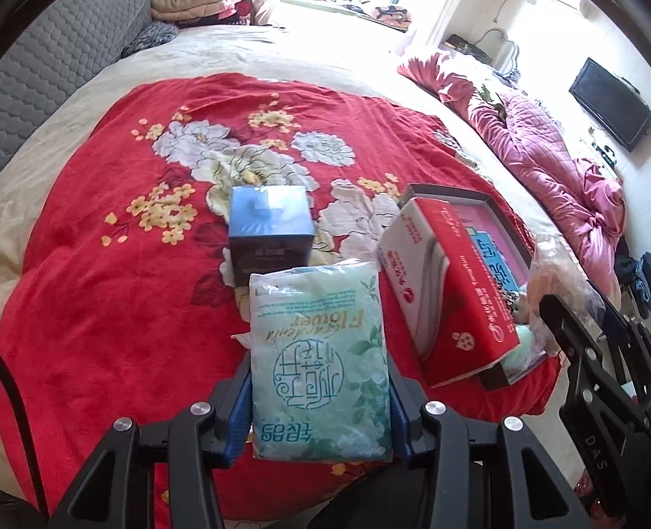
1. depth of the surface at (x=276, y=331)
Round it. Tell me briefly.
10 cm.
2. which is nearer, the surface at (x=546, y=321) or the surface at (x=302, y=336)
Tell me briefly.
the surface at (x=302, y=336)
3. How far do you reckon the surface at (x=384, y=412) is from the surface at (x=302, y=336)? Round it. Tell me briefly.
Looks like 4 cm.
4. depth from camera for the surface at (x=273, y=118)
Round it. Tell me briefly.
Maybe 45 cm.
